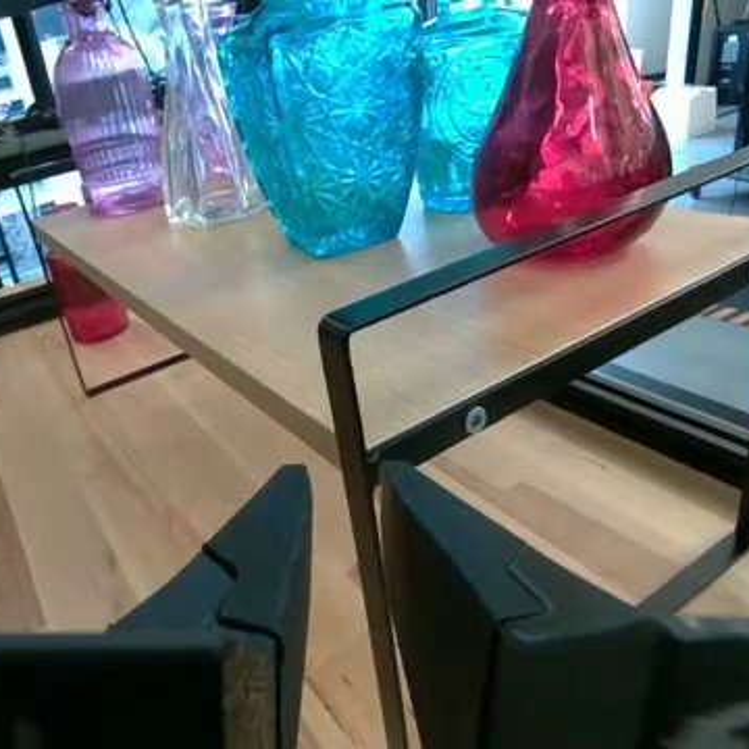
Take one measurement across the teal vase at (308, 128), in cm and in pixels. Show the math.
True size ≈ 7.4 cm
Opposite edges: (240, 128), (417, 128)
Size in the image = 417 − 240 = 177 px
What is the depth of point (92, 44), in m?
0.421
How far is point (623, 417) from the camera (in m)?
0.391
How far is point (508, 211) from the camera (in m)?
0.245
